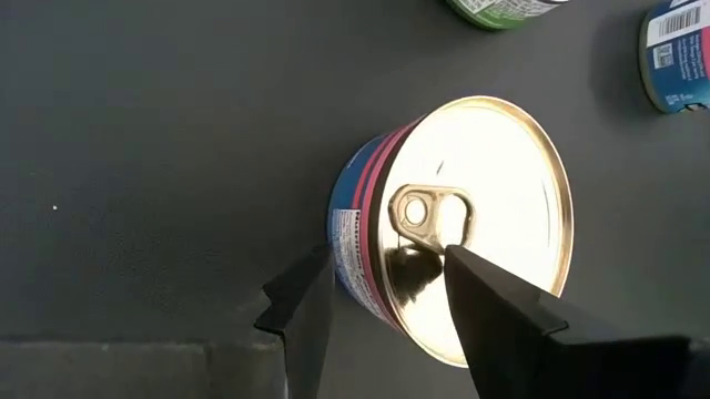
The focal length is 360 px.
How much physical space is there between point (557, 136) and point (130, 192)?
20.6 centimetres

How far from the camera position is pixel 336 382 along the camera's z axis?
0.449 feet

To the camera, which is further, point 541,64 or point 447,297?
point 541,64

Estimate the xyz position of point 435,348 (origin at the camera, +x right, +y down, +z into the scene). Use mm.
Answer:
(22, 42, 103)

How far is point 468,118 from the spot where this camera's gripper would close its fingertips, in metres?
0.052

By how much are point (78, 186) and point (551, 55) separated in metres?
0.226

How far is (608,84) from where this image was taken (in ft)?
0.740

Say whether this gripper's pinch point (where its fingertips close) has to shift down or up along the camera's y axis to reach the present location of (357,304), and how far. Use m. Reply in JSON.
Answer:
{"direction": "down", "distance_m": 0.021}

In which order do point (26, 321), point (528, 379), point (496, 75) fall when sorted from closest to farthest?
1. point (528, 379)
2. point (26, 321)
3. point (496, 75)

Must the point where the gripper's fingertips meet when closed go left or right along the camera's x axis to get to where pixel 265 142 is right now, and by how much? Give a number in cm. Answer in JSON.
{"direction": "left", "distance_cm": 4.2}

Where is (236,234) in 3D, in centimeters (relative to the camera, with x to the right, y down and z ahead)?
(-4.1, 1.1, 12.1)

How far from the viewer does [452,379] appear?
0.536ft

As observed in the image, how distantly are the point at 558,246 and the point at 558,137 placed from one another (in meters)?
0.098

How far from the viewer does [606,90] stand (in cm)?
22.4

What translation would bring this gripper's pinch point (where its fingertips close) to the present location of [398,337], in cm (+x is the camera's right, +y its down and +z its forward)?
(0.7, 3.7, 4.1)

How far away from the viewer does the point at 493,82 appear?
6.99 inches

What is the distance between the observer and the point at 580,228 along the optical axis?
0.209m

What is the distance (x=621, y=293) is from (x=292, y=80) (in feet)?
0.793

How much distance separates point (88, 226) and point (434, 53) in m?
0.146

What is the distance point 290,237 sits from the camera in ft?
0.423

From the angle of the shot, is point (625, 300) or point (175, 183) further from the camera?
point (625, 300)

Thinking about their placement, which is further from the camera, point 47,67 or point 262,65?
point 262,65

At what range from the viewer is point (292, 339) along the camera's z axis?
6.0cm

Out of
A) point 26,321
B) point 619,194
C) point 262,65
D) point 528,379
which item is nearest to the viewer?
point 528,379

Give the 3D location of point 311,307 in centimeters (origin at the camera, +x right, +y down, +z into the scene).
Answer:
(-0.9, 2.1, 7.3)

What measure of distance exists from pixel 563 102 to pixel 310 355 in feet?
0.665

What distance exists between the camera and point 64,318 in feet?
0.324
